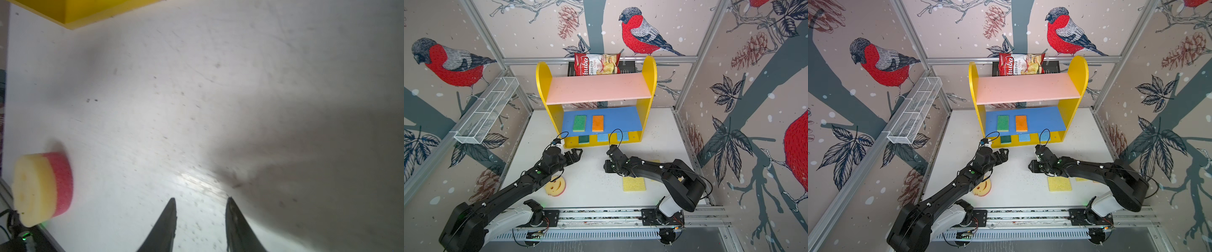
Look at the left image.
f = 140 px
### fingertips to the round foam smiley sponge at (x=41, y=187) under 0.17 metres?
no

